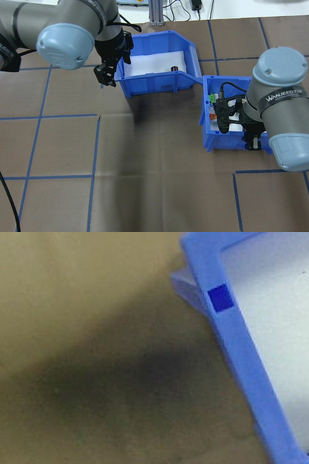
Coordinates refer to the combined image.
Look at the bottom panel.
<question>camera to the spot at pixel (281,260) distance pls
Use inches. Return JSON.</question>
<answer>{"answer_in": 13.7}</answer>
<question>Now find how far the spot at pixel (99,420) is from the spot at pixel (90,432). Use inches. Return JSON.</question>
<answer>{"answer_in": 0.4}</answer>
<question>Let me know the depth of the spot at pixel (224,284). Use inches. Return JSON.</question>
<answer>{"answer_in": 8.5}</answer>
